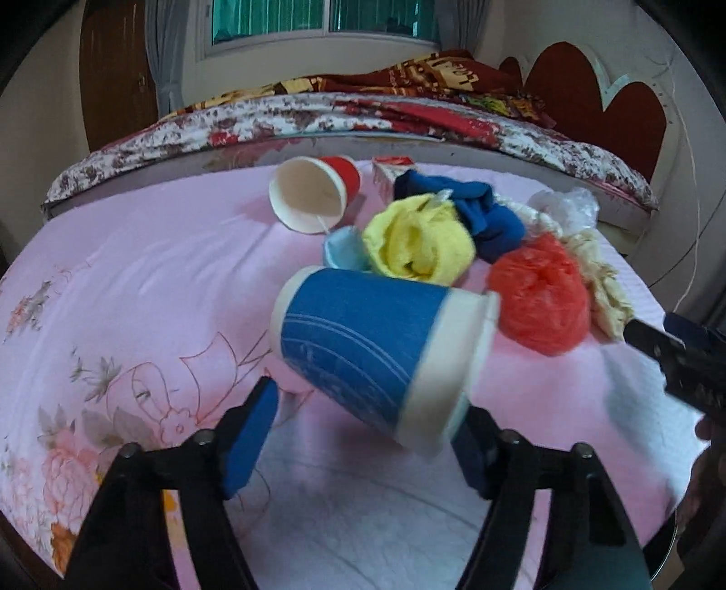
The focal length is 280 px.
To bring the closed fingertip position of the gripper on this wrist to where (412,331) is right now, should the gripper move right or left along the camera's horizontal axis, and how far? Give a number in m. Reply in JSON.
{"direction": "right", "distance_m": 0.019}

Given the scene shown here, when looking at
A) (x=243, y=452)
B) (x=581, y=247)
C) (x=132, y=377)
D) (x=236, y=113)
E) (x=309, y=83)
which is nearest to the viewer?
(x=243, y=452)

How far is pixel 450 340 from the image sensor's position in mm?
83

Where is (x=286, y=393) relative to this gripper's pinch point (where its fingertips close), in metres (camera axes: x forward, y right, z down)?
(0.005, -0.035, 0.008)

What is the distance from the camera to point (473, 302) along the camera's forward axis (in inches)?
3.50

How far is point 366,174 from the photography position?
34.8cm

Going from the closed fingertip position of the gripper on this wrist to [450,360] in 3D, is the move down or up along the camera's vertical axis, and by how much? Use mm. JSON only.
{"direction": "up", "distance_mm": 19}

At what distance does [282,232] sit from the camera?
240mm

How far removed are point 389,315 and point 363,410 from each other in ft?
0.12

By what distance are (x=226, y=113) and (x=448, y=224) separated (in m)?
0.47

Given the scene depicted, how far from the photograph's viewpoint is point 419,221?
0.15 metres

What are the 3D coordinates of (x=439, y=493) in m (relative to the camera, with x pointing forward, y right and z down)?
(0.100, 0.037, 0.082)

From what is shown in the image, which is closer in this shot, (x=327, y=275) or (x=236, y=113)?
(x=327, y=275)

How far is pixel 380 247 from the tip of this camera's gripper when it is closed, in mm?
70

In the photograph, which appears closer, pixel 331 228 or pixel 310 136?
pixel 331 228

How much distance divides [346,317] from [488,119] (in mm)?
613

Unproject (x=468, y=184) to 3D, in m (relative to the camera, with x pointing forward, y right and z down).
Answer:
(0.188, 0.088, -0.098)

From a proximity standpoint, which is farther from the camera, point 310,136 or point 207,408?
point 310,136

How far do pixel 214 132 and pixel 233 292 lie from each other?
1.291 feet

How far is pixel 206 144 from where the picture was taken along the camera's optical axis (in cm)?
37.8

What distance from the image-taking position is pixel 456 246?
0.539 ft

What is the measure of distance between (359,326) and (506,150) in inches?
21.40

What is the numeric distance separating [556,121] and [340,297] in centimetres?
155.7

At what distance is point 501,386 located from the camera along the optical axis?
0.451 ft

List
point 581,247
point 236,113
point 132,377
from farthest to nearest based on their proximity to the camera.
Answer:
point 236,113, point 581,247, point 132,377

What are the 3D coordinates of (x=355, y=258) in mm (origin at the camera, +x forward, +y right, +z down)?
(145, 1, -27)

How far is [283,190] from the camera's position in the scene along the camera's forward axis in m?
0.23
